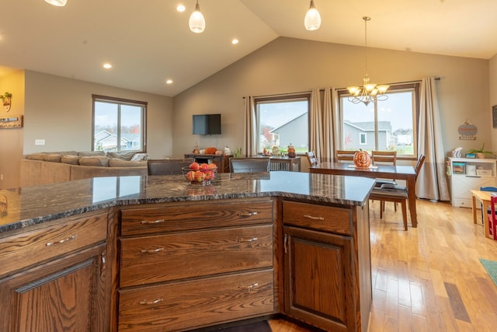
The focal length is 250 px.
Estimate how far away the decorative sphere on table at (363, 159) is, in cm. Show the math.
Endpoints: (353, 158), (371, 158)
True span ~ 27.2 cm
Span in the image = 371 - 353 = 18 px
Distance from the camera = focal length * true span / span in the image = 250 * 27.2 / 18 = 377.8 cm
